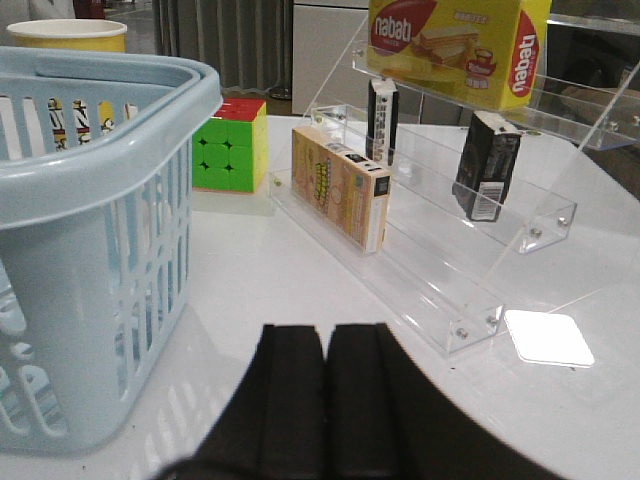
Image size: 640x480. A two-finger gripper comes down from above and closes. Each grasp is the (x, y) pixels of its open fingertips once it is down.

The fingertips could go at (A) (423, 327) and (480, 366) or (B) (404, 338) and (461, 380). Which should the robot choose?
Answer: A

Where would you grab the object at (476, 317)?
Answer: [[432, 319], [497, 359]]

